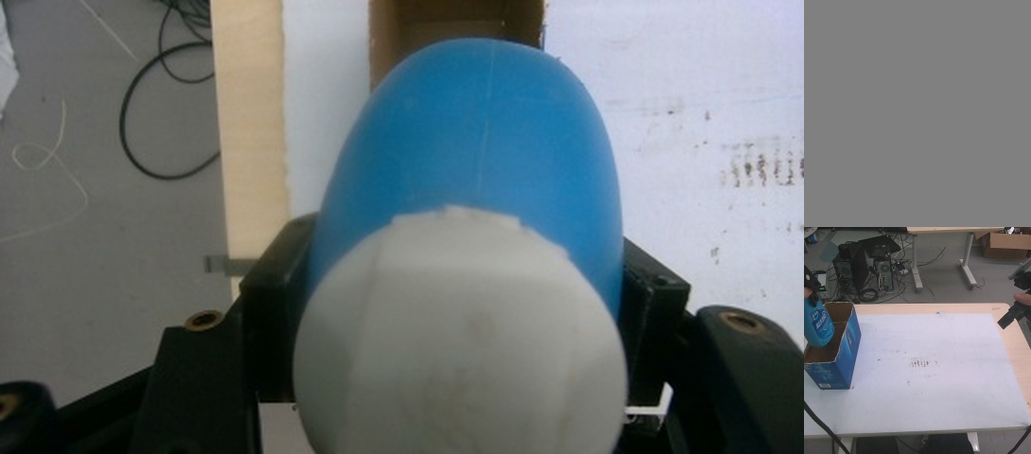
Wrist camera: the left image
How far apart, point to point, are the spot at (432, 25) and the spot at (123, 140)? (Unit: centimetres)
112.1
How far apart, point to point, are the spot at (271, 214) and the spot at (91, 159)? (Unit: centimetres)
105.5
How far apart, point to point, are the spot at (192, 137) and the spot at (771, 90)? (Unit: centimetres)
119.0
